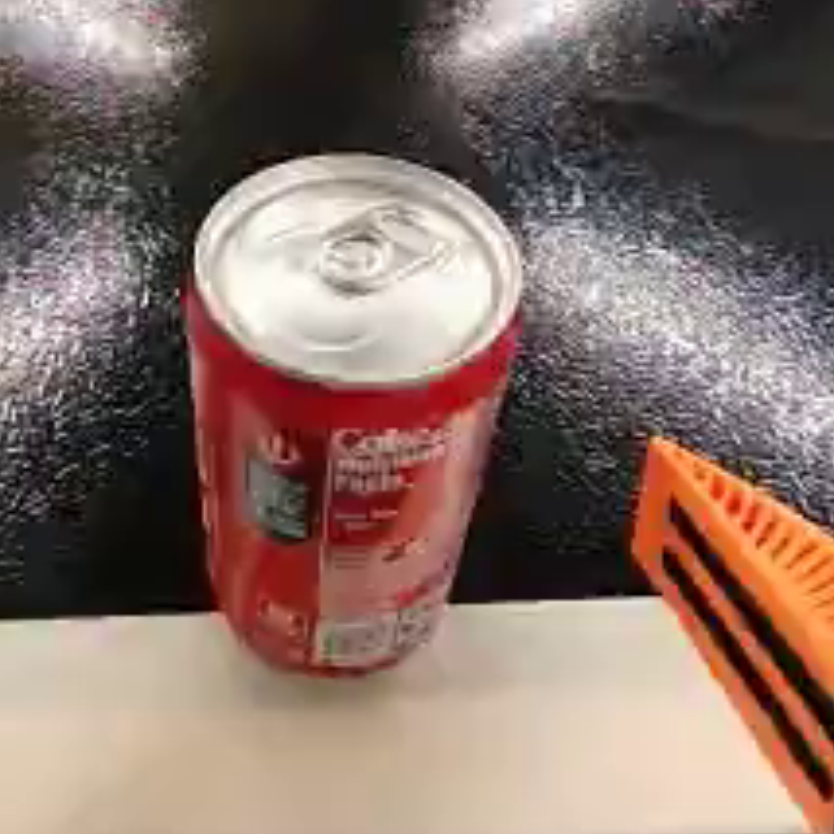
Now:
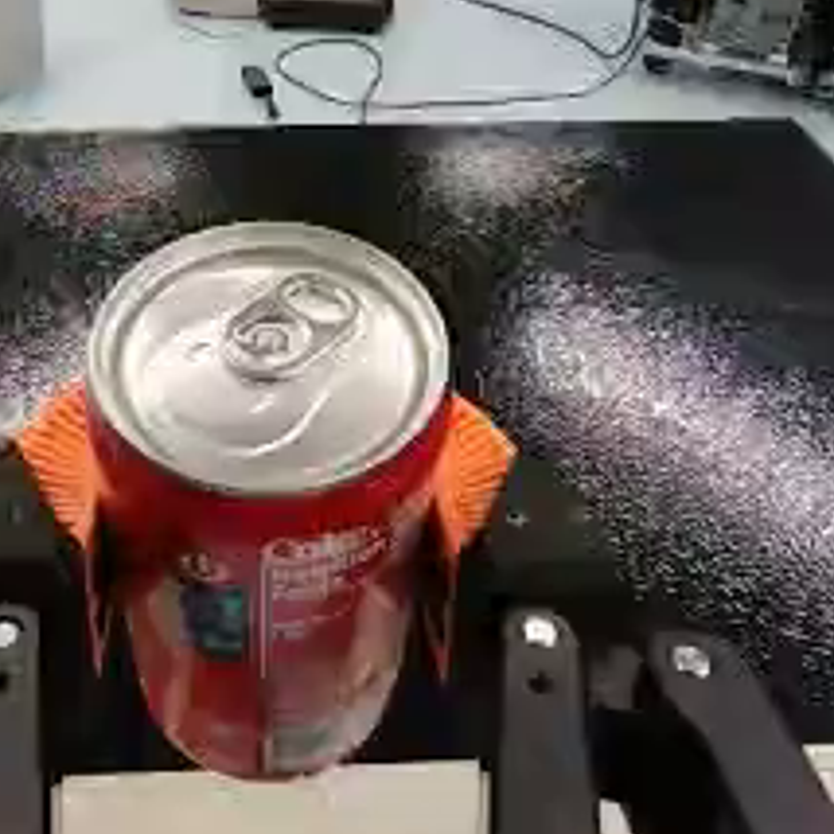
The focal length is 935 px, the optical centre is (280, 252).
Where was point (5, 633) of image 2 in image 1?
moved
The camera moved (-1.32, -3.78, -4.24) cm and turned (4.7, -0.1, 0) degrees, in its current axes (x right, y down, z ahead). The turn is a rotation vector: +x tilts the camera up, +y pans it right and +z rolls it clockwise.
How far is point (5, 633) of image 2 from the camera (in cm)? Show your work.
Match in image 1: it moved, so can't triangulate
Estimated depth ≈ 12.3 cm
